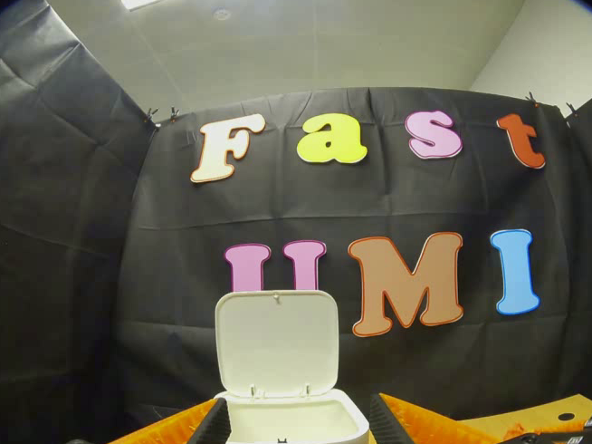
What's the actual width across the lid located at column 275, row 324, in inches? Best guess: 7.4 inches.
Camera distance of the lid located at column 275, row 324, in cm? The lid located at column 275, row 324 sits about 42.2 centimeters away.
